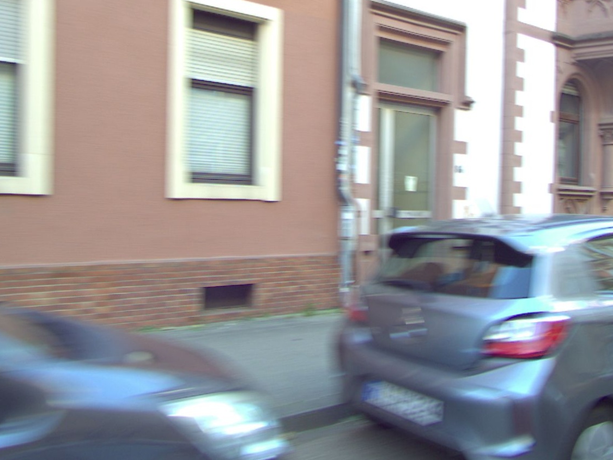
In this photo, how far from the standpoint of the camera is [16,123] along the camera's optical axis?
4944mm

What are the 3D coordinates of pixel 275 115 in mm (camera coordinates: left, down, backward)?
(392, -1350, -6537)

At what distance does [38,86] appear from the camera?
16.1 feet

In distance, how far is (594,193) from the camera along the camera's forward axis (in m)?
10.6

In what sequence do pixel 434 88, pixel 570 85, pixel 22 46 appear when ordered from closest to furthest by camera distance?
pixel 22 46, pixel 434 88, pixel 570 85

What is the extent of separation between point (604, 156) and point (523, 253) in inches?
353

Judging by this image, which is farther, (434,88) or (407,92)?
(434,88)

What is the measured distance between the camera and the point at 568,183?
1003cm

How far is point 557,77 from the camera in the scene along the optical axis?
9776mm

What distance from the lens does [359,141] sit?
7364 millimetres

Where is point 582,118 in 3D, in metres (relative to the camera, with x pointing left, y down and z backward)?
(-5.18, -2.03, -10.50)

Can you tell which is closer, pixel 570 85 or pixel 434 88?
pixel 434 88

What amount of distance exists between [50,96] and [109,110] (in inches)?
23.1

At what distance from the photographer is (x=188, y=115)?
622 cm

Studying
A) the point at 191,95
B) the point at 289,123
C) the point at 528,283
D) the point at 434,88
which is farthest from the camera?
the point at 434,88

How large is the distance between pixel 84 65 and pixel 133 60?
55 centimetres

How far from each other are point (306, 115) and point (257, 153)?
2.81ft

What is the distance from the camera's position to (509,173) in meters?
9.07

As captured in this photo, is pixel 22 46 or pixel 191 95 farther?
pixel 191 95

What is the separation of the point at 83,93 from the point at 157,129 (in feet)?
2.77

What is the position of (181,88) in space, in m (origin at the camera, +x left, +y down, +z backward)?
(1.42, -1.54, -5.90)

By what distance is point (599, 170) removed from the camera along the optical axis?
1059 centimetres

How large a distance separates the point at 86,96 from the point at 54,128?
18.2 inches
